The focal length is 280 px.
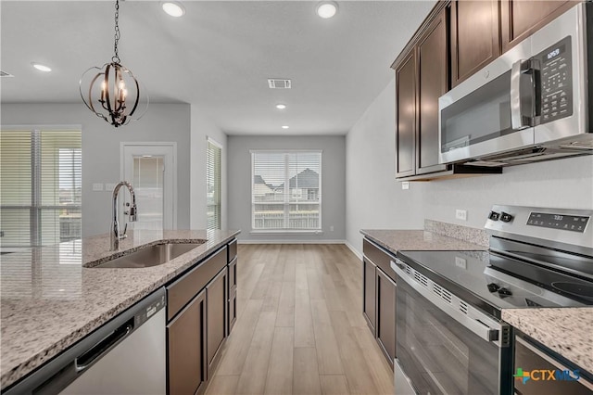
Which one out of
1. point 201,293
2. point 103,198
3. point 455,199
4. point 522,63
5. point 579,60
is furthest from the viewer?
point 103,198

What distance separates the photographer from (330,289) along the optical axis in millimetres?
3705

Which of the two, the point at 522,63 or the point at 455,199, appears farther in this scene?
the point at 455,199

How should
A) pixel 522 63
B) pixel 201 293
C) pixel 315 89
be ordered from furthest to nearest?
pixel 315 89 → pixel 201 293 → pixel 522 63

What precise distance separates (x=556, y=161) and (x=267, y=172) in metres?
6.07

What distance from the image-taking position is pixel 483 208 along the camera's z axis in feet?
6.41

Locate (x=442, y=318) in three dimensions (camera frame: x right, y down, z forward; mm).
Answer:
(612, 507, 1188)

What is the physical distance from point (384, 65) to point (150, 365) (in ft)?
10.9

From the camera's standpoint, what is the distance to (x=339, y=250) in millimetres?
6195

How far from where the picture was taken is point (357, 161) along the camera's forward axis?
5.71m

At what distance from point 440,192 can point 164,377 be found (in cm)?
243

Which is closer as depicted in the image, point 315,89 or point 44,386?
point 44,386

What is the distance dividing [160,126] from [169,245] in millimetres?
3147

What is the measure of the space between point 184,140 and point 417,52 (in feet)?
12.0

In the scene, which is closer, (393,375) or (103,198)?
(393,375)

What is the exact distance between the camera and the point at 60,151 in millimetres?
4781

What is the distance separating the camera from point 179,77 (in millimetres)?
3520

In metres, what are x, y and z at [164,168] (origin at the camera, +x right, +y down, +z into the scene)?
(-2.15, -0.48, 4.61)

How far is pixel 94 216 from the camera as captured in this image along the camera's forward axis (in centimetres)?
470

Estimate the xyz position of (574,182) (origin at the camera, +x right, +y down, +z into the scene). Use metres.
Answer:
(1.29, -0.07, 1.32)

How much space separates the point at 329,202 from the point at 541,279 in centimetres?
593

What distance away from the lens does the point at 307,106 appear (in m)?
4.65

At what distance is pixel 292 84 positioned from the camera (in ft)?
12.2
